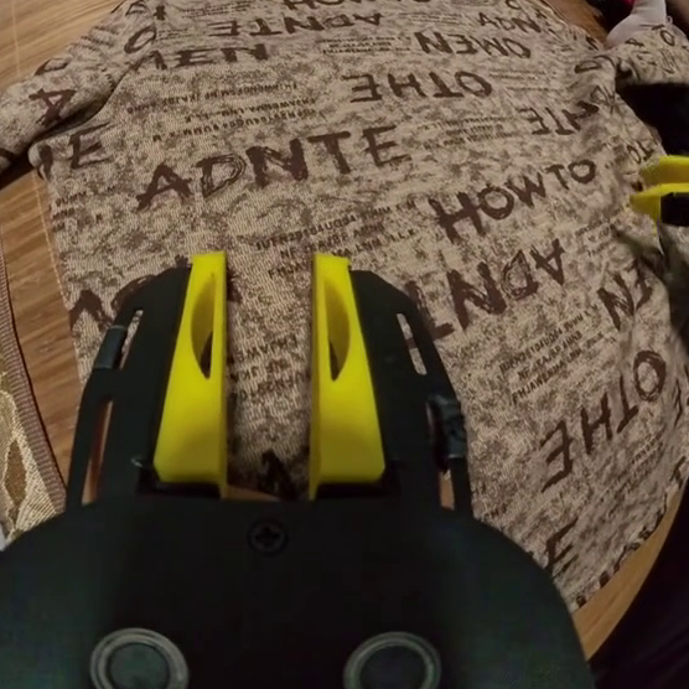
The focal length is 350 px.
Q1. How far into the scene is point (539, 145), counting from the camera?
A1. 0.29 m

Q2. I'd like the distance from the camera to point (397, 36).
A2. 0.28 m

Q3. When you look at this picture and think about how far things are from the camera, which would you say is nearer, point (434, 177) or point (127, 180)?
A3. point (127, 180)

Q4. Depth of point (3, 43) from the viewer?
A4. 0.18 m

Q5. What's the z-distance of point (418, 190) from the camera?
A5. 0.24 m

Q6. How far does the camera sit from point (215, 170)?
A6. 0.21 m

Q7. Length of the straight line joining point (127, 180) and point (539, 145)?
A7. 0.38 m

